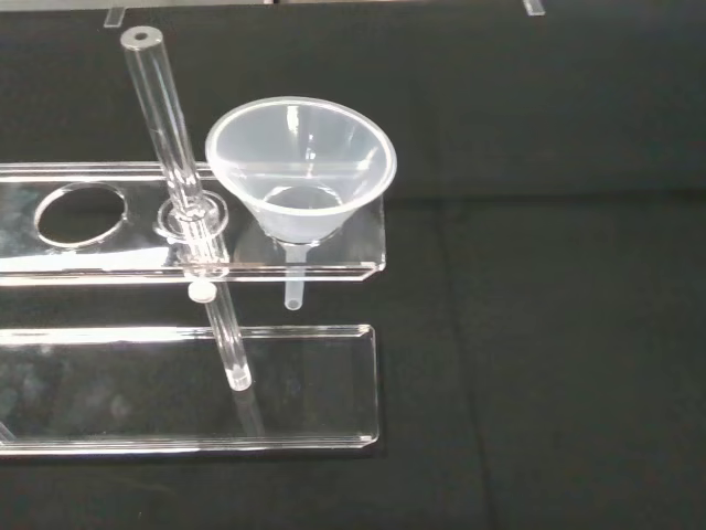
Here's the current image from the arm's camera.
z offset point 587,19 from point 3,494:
0.352 m.
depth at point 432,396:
0.487 m.
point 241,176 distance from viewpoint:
0.328 m.
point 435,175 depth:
0.630 m.
